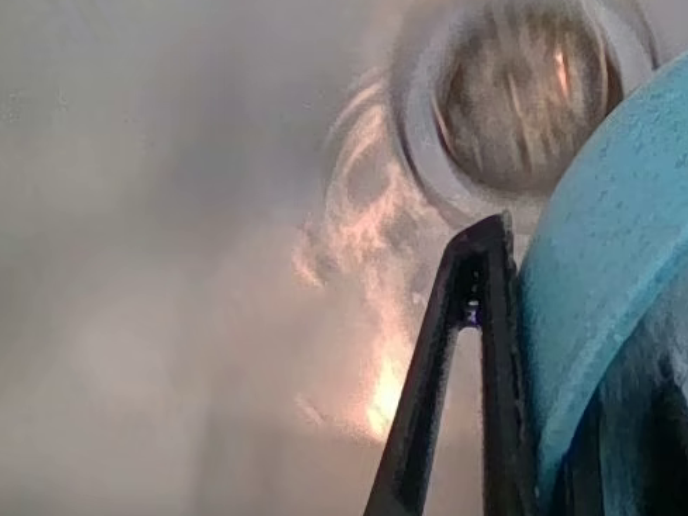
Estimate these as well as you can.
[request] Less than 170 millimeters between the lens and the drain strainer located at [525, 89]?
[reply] no
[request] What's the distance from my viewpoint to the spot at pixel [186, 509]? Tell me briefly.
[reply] Roughly 389 millimeters from the viewpoint.
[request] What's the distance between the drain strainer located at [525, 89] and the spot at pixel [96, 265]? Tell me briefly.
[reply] That's roughly 187 millimeters.
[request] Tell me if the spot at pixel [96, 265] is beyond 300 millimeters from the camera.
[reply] yes
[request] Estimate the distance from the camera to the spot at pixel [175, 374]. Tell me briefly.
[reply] 382 millimeters.
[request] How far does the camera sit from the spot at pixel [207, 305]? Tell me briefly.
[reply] Approximately 379 millimeters.
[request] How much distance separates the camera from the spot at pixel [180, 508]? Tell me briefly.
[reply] The depth is 389 millimeters.
